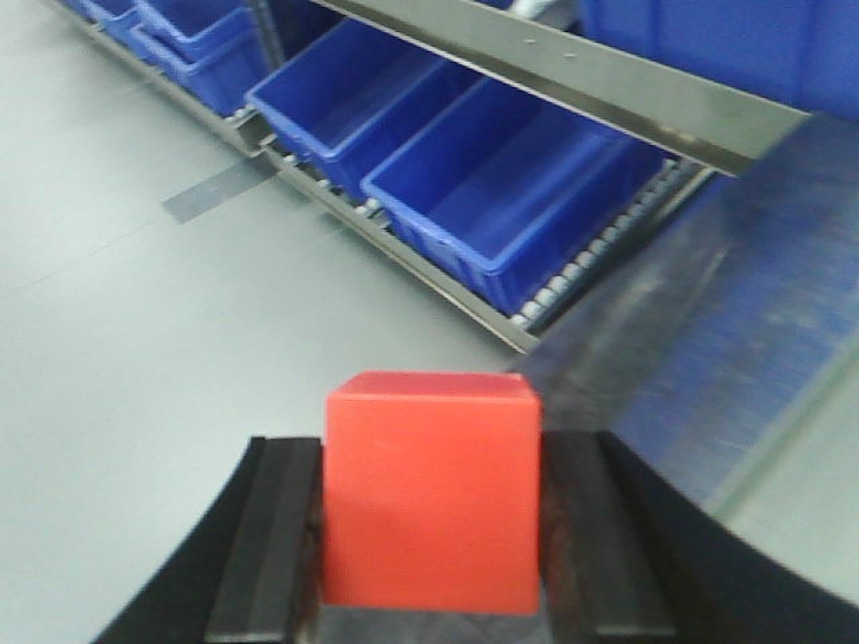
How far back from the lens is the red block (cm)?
Depth: 10.6 centimetres.

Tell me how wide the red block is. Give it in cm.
I'd put it at 3.4 centimetres.

